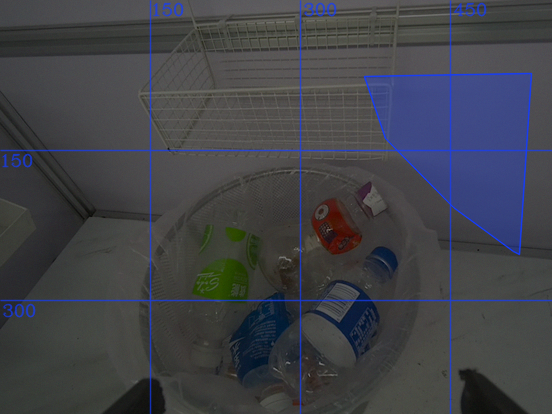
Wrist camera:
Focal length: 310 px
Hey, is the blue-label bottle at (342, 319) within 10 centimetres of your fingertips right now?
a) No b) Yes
a
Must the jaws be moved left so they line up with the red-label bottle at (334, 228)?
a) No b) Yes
a
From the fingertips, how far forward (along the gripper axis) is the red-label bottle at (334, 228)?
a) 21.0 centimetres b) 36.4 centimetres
a
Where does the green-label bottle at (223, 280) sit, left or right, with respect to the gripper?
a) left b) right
a
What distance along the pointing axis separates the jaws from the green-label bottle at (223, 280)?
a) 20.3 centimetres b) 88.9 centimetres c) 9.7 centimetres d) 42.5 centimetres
a
